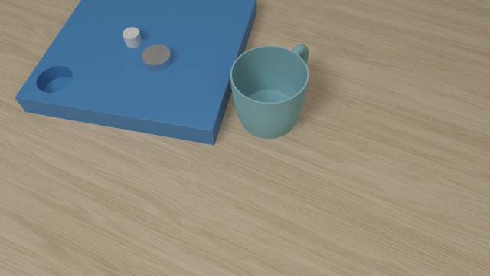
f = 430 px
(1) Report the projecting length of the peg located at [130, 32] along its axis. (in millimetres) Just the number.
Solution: 13
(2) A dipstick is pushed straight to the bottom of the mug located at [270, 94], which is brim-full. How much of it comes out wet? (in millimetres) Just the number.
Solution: 57
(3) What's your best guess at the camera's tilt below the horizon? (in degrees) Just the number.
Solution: 56
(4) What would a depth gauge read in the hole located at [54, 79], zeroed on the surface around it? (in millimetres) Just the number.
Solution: 17
